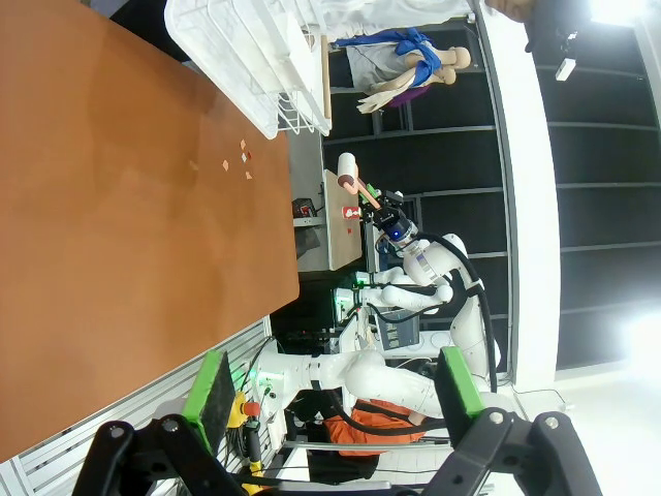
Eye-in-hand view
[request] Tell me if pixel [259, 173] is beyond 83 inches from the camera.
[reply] no
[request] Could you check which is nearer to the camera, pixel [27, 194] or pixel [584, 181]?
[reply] Pixel [27, 194] is the nearer one.
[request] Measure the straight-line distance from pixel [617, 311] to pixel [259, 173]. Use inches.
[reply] 185.3 inches or so.
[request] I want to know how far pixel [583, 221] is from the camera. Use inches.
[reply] It's roughly 144.8 inches from the lens.
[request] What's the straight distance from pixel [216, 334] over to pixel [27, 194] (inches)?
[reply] About 19.7 inches apart.
